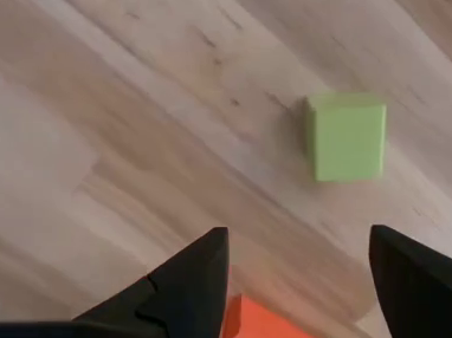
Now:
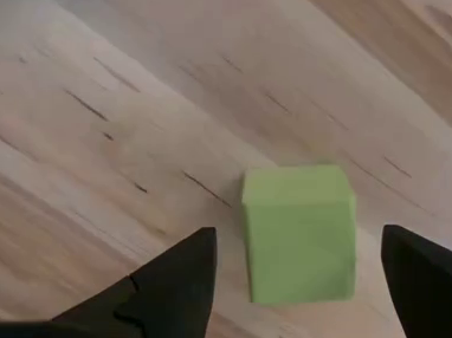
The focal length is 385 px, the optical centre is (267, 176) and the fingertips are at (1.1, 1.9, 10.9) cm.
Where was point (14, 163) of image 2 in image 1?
[147, 79]
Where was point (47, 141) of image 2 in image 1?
[173, 63]
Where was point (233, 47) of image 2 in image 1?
[313, 2]
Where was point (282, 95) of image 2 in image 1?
[343, 39]
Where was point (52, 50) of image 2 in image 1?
out of view
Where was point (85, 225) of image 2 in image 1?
[191, 127]
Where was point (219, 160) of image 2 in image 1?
[293, 84]
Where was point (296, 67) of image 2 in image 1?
[355, 19]
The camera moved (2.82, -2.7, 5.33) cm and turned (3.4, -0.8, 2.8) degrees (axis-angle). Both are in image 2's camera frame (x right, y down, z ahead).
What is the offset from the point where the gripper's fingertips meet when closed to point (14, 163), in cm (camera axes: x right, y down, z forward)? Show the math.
Same point in image 1: (147, 79)
Lens distortion: small
With the camera's turn undone = (147, 79) rotated by (-3.4, 0.8, -2.8) degrees = (150, 109)
Shift in x = 150 − 14 = 136 px
Pixels from centre = 150 − 267 = -117 px
Depth = (focal length × move right − pixels from centre × move ahead) / shift = (385 × 2.82 − (-117) × 5.33) / 136 = (1085.7 − (-623.61)) / 136 = 1709.31 / 136 = 12.6 cm
Right of the camera = (x − centre x) × depth / focal length = (14 − 267) × 12.6 / 385 = -8.3 cm
Down from the camera = (y − centre y) × depth / focal length = (163 − 176) × 12.6 / 385 = -0.4 cm
Offset = (right, down, depth) − fingertips = (-8.3, -0.4, 12.6) − (1.1, 1.9, 10.9) = (-9.4, -2.3, 1.7) cm
Between the fingers? no
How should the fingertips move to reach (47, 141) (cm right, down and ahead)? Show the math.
Same point in image 1: (173, 63)
Lens distortion: small
With the camera's turn undone = (173, 63) rotated by (-3.4, 0.8, -2.8) degrees = (175, 92)
Shift in x = 175 − 47 = 128 px
Pixels from centre = 175 − 267 = -92 px
Depth = (focal length × move right − pixels from centre × move ahead) / shift = (385 × 2.82 − (-92) × 5.33) / 128 = (1085.7 − (-490.36)) / 128 = 1576.06 / 128 = 12.3 cm
Right of the camera = (x − centre x) × depth / focal length = (47 − 267) × 12.3 / 385 = -7.0 cm
Down from the camera = (y − centre y) × depth / focal length = (141 − 176) × 12.3 / 385 = -1.1 cm
Offset = (right, down, depth) − fingertips = (-7.0, -1.1, 12.3) − (1.1, 1.9, 10.9) = (-8.1, -3.0, 1.4) cm
Between the fingers? no
